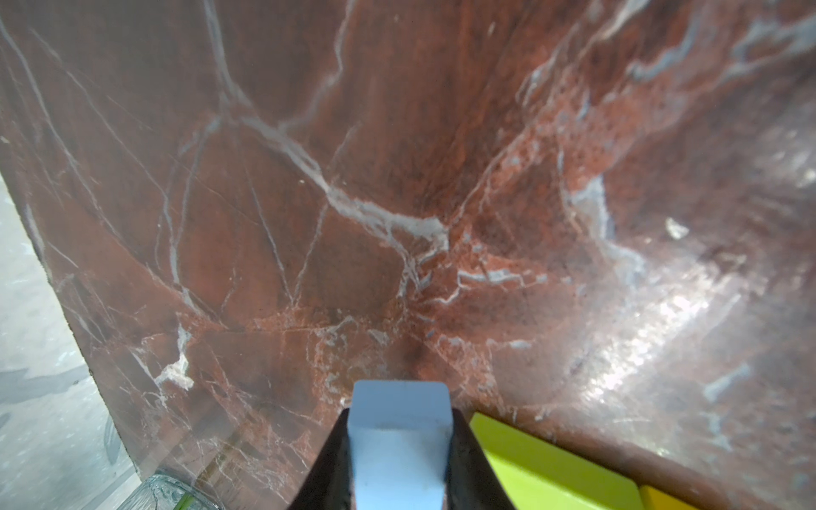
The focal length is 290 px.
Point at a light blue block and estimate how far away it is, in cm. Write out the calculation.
Pixel: (400, 417)
Endpoints: (350, 445), (449, 445)
Size in the image = 449 - 350 = 99 px
Physical size: about 2.7 cm
Distance = focal length * physical size / size in the image = 290 * 2.7 / 99 = 7.9 cm
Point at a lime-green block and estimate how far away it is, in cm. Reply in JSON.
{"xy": [545, 477], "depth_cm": 10.1}
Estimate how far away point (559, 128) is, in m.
0.068
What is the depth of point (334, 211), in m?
0.098
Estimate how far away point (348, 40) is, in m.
0.074
